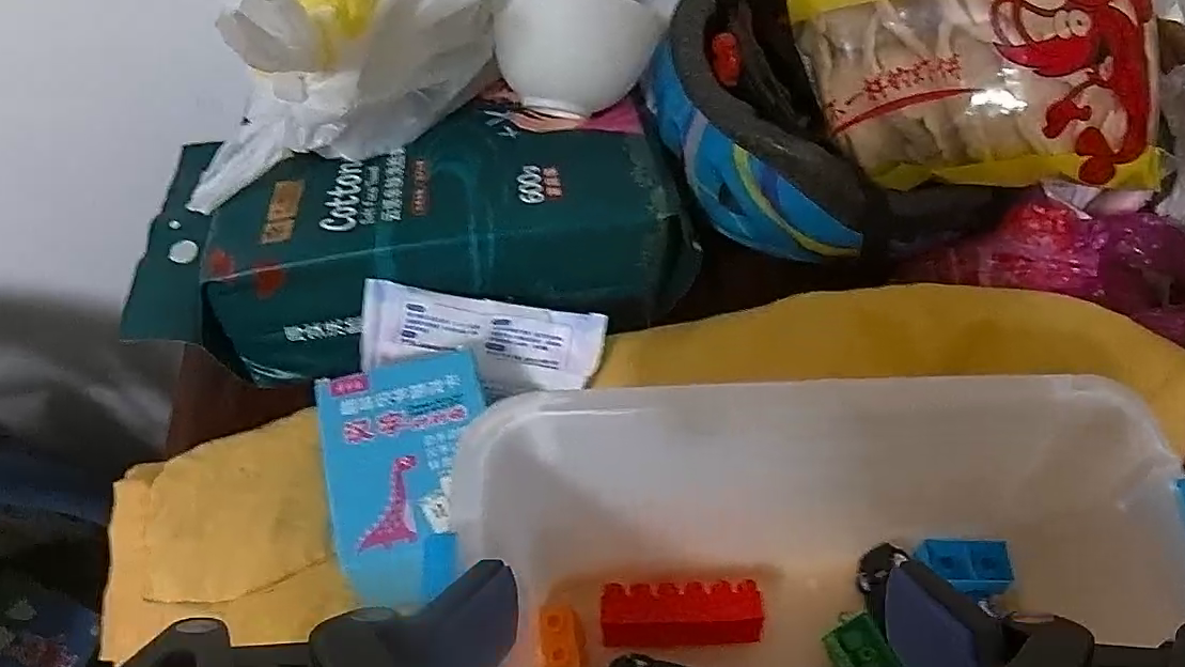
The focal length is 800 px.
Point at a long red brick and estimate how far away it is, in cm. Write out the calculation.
Position in the image: (683, 610)
Endpoints: (599, 617), (765, 610)
Apparent size = √((765 − 599)² + (617 − 610)²) = 166 px
Actual size ≈ 7.6 cm
Depth = focal length × actual size / apparent size = 800 × 7.6 / 166 = 36.6 cm
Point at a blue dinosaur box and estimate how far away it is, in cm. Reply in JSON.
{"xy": [396, 480], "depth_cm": 33.4}
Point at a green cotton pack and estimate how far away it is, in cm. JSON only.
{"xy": [446, 234], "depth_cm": 39.1}
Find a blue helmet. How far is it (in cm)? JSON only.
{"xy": [764, 150], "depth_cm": 40.1}
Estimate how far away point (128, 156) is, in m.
0.486
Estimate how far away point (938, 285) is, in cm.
42.7
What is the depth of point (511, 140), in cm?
43.9
